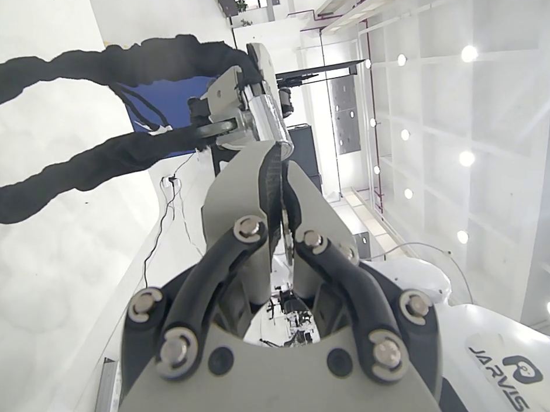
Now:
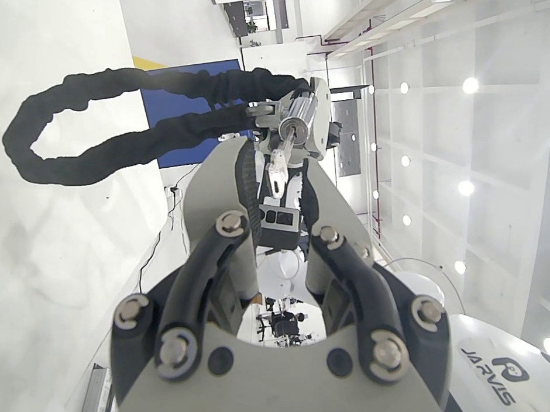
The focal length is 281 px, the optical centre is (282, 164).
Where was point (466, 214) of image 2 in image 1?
[468, 185]
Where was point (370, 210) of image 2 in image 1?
[371, 185]
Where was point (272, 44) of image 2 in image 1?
[263, 22]
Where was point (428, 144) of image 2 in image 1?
[427, 116]
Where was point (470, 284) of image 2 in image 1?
[473, 253]
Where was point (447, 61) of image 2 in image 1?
[444, 29]
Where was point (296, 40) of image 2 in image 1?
[289, 17]
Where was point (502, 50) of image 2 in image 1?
[501, 15]
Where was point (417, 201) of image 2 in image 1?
[418, 175]
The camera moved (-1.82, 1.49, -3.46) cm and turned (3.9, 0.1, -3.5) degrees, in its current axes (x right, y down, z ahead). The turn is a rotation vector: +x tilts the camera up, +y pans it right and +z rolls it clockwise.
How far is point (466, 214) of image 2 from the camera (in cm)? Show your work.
In image 1: (468, 185)
Lens distortion: small
Corrected for the turn = (468, 185) rotated by (-3.9, -0.1, 3.5) degrees = (467, 216)
Parallax in y = 216 - 214 = 2 px, too small to triangulate
Depth by eye ≈ 448.9 cm
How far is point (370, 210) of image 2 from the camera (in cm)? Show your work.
In image 1: (371, 185)
Lens distortion: small
Corrected for the turn = (371, 185) rotated by (-3.9, -0.1, 3.5) degrees = (369, 210)
Parallax in x = 369 - 370 = -1 px, too small to triangulate
Depth by eye ≈ 696.1 cm
